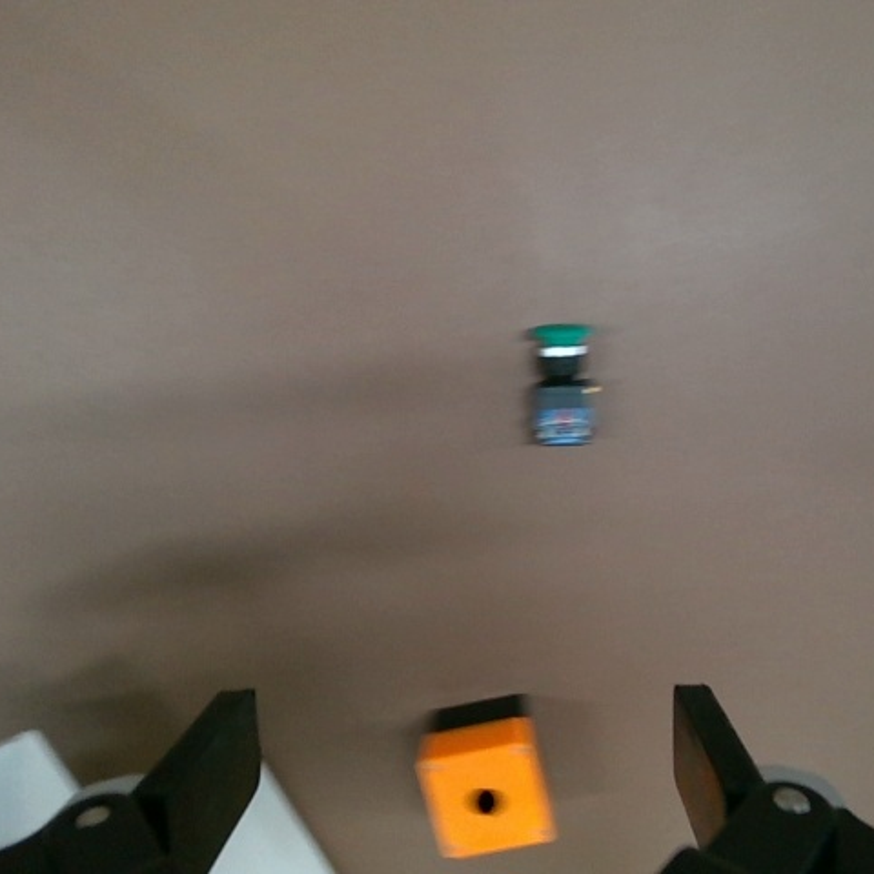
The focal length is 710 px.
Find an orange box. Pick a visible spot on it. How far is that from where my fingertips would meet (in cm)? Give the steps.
Where the fingertips would meet: pixel (465, 696), depth: about 16.4 cm
Orange box: pixel (481, 778), depth: about 47.8 cm
Ahead = object depth - fingertip depth = 47.8 - 16.4 = 31.4 cm
Right of the fingertips: about -1.0 cm
Down from the fingertips: about 17.1 cm
Total distance = sqrt(ahead^2 + right^2 + down^2) = sqrt(31.4^2 + (-1.0)^2 + 17.1^2) = 35.8 cm
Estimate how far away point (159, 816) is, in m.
0.112
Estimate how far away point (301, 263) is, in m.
0.472
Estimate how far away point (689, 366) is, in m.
0.484
